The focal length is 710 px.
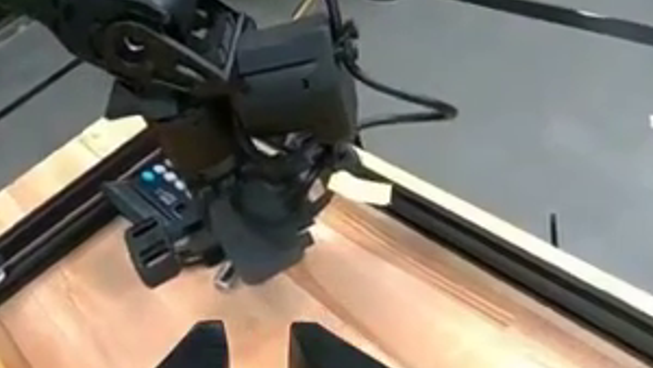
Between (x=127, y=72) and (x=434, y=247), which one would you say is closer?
(x=127, y=72)

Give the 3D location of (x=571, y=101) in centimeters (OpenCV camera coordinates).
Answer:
(60.1, -20.4, 193.3)

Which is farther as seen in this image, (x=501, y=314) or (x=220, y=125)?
(x=501, y=314)

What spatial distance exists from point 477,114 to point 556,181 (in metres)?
0.33

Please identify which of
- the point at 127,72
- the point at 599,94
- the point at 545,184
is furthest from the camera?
the point at 599,94

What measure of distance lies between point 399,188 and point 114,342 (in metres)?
0.27

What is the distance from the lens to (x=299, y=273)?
575 mm

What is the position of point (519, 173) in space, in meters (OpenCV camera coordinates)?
(0.444, -0.022, 1.790)

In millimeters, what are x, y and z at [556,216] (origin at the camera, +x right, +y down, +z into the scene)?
(491, 76, 1662)

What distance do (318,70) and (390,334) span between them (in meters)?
0.20

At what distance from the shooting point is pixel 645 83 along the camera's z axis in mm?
1909

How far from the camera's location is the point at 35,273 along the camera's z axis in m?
0.66

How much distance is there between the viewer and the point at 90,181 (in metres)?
0.72

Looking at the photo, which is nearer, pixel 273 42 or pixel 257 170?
pixel 273 42

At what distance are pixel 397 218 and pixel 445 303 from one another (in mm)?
97

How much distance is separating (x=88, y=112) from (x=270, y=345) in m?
2.23

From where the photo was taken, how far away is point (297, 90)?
0.43 meters

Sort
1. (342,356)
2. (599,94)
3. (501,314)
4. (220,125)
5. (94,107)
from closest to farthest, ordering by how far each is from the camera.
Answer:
(342,356)
(220,125)
(501,314)
(599,94)
(94,107)

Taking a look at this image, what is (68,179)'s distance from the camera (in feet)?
2.49

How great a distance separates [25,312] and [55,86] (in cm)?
238.0

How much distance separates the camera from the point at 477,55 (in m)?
2.19

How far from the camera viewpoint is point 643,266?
1.52 meters

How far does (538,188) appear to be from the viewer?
1.74 meters
